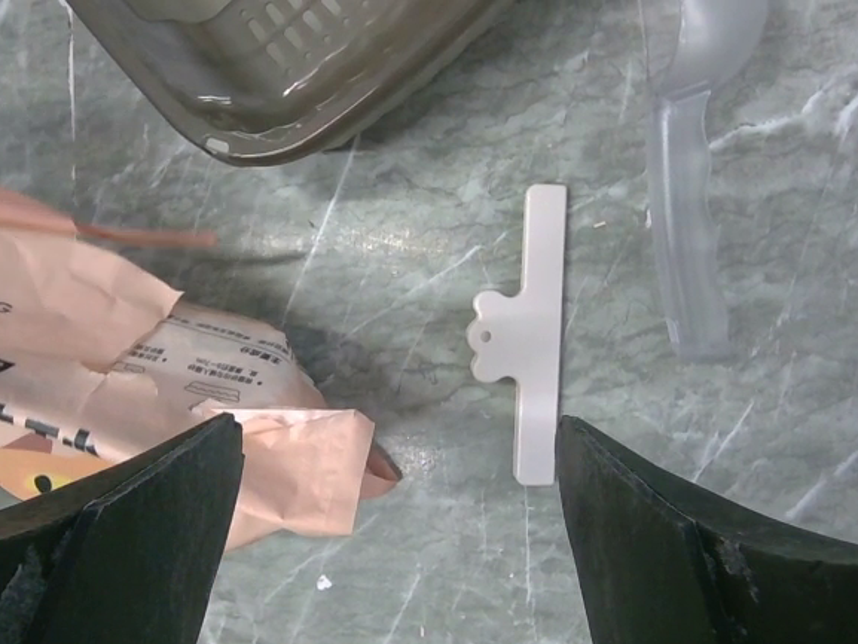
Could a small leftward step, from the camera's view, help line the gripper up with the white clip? No
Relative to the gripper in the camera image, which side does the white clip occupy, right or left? Right
